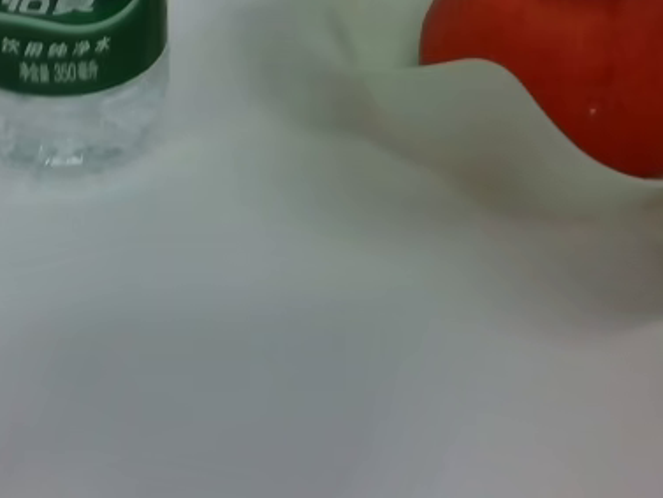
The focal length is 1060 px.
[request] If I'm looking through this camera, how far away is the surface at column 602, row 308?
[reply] 27.7cm
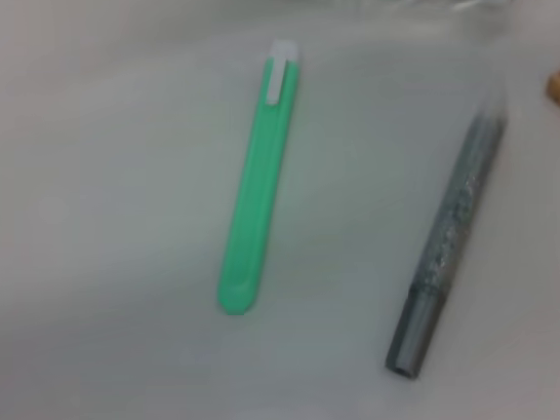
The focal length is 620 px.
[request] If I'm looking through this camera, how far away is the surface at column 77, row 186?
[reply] 28.4cm
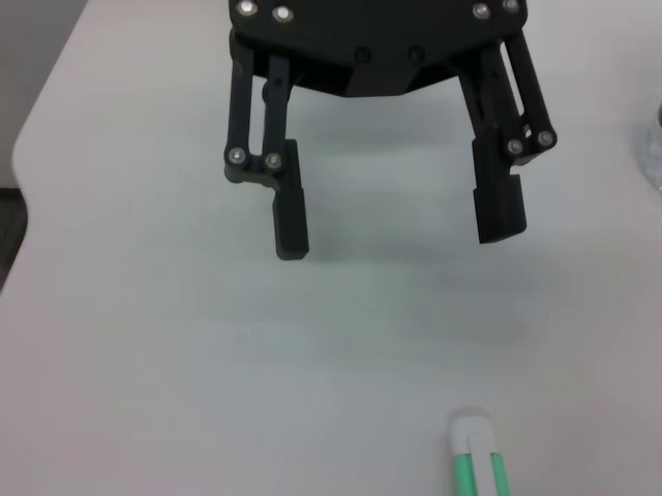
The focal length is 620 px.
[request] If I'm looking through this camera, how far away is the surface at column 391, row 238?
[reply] 26.7cm
